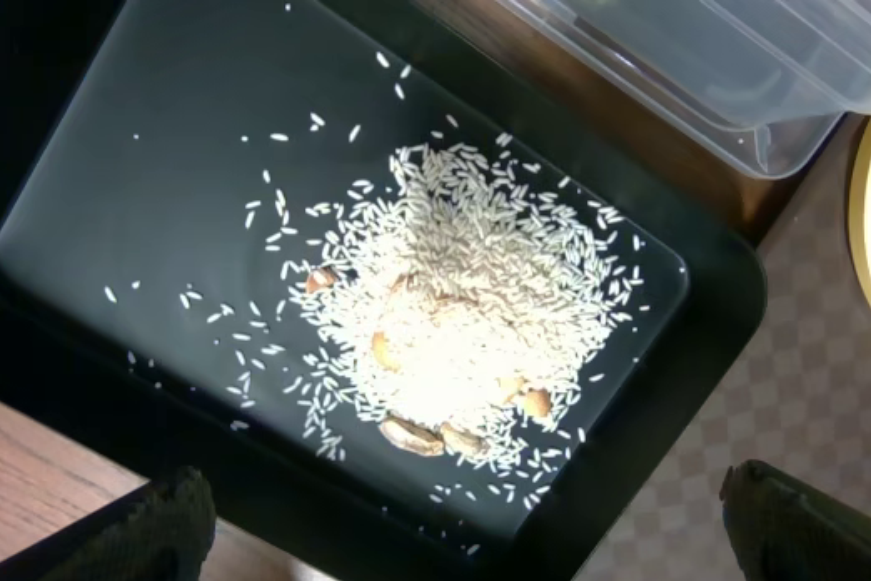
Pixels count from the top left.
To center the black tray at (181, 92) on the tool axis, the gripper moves 10.7 cm left and 5.3 cm up.
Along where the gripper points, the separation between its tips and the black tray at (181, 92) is 14.7 cm.
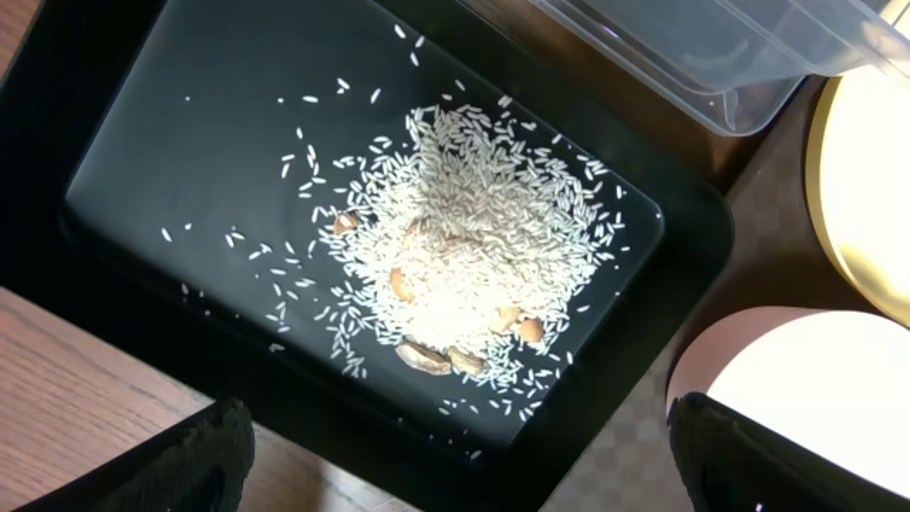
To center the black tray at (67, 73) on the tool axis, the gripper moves 15.3 cm left and 5.8 cm up.
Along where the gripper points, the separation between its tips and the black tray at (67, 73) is 12.1 cm.
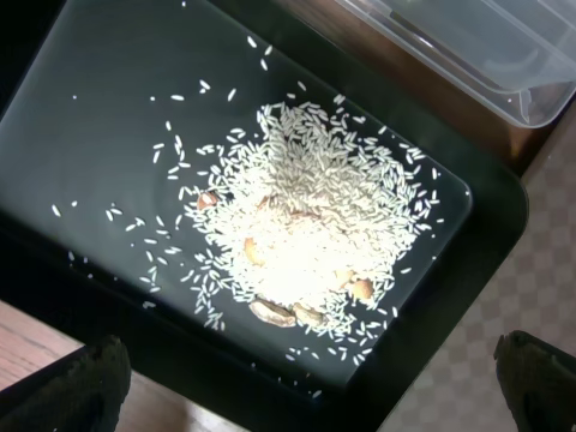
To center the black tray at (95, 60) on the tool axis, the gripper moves 11.3 cm left and 5.6 cm up.
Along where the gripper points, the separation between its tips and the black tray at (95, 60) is 14.8 cm.
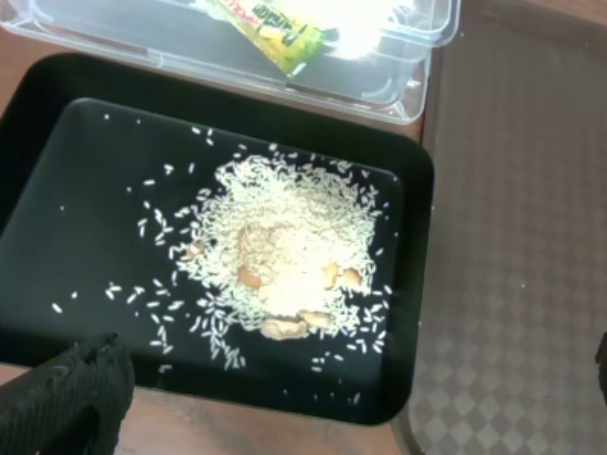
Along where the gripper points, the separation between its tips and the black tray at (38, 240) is 18.5 cm.
